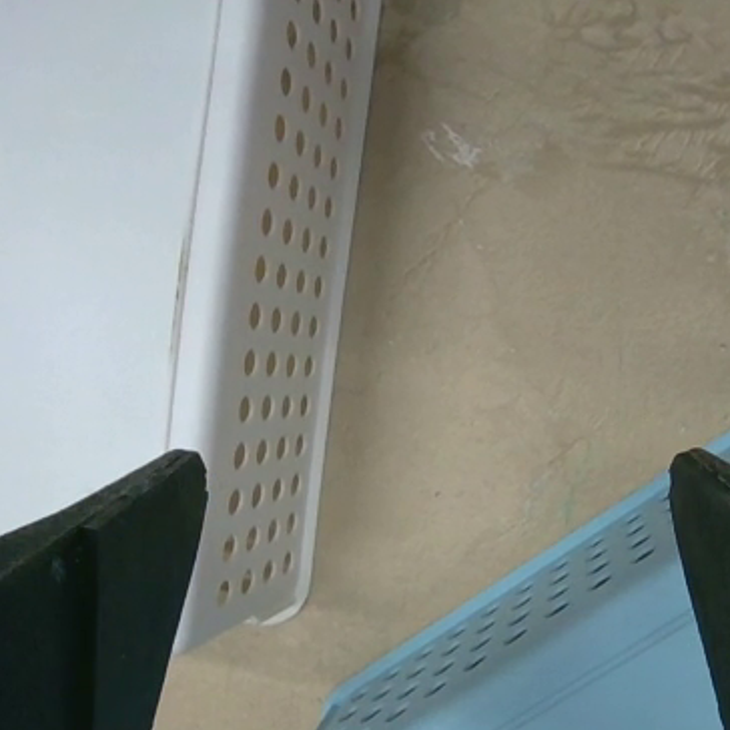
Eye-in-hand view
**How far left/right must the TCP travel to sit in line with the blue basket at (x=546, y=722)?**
2.9 cm right

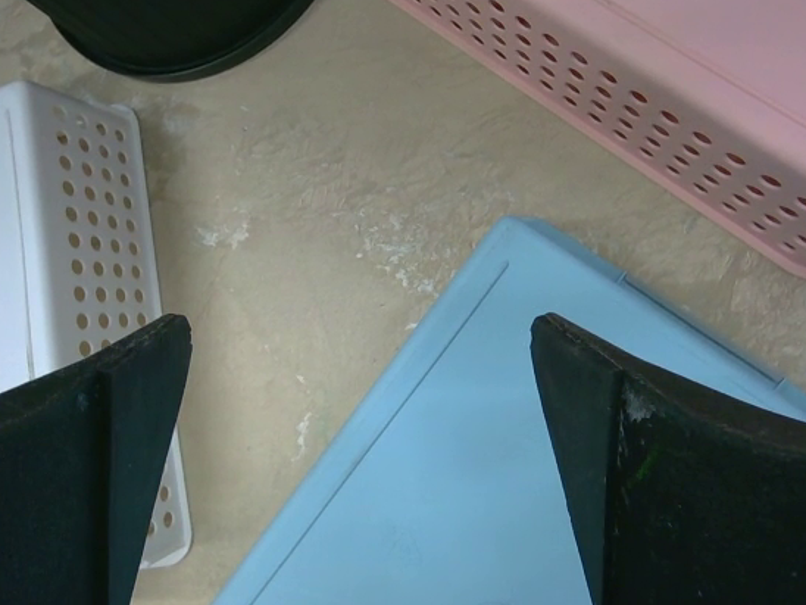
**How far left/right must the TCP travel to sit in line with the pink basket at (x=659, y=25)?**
11.3 cm right

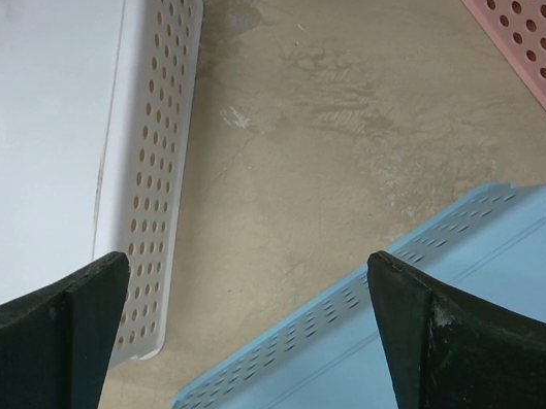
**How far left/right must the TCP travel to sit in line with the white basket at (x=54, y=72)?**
11.7 cm left

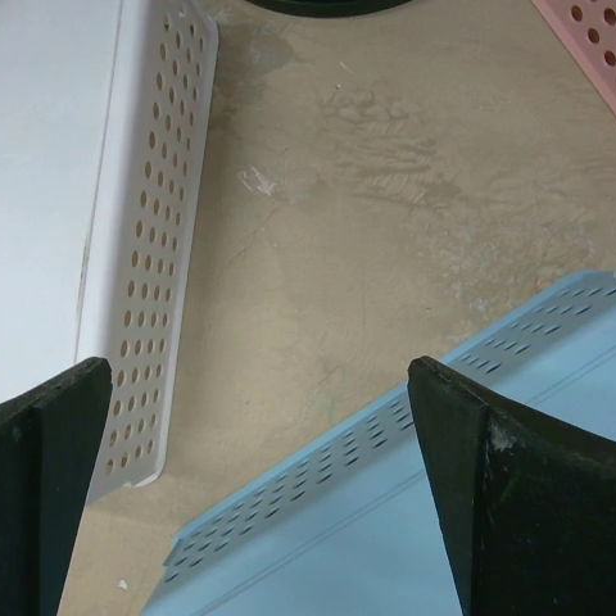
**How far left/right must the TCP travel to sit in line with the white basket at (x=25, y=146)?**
11.0 cm left

